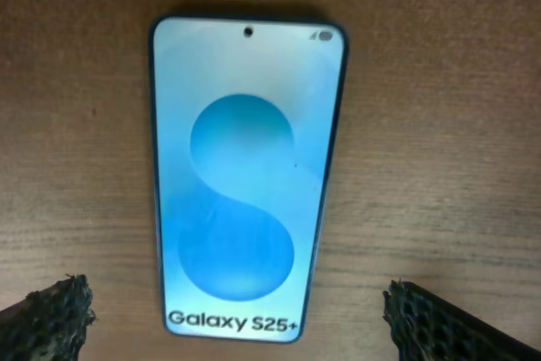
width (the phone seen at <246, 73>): 7.4 centimeters.
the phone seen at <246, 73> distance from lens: 12.5 centimeters.
